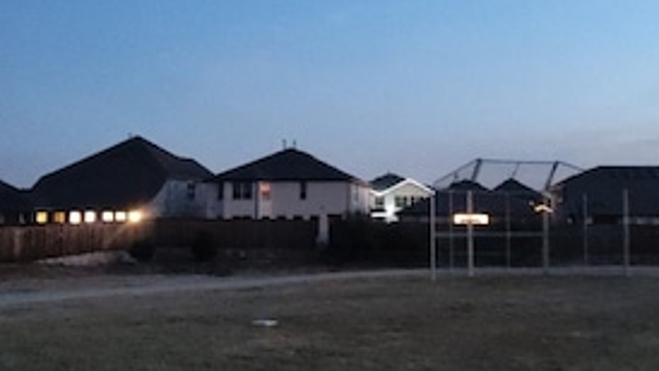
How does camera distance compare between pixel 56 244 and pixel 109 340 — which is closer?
pixel 109 340

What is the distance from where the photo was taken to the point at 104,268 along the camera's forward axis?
168 feet

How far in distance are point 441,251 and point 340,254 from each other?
211 inches

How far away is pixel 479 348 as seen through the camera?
1836cm

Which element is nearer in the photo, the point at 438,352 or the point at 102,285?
the point at 438,352

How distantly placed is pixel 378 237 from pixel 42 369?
44.7 m

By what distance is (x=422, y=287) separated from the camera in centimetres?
3512

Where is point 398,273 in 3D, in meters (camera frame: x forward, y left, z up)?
(45.30, -2.67, -3.39)

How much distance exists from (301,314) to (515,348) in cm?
712

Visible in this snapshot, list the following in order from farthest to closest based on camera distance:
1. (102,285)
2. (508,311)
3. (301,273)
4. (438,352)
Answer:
(301,273) > (102,285) > (508,311) > (438,352)

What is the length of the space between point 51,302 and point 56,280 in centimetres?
1335

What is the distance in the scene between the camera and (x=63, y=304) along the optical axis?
28.0m

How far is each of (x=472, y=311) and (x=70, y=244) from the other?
3365 cm

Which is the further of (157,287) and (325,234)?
(325,234)

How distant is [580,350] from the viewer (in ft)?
59.8

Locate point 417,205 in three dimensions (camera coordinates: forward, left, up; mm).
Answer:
(71335, -5393, -1249)

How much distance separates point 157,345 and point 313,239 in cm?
4420

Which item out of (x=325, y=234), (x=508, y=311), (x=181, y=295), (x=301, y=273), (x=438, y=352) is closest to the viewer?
(x=438, y=352)

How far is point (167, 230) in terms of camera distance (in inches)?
2503

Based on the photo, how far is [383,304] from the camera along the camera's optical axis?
27.7m

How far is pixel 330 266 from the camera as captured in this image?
5429 cm

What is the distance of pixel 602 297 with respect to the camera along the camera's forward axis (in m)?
30.6

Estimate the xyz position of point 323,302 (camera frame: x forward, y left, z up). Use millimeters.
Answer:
(28559, 132, -2825)
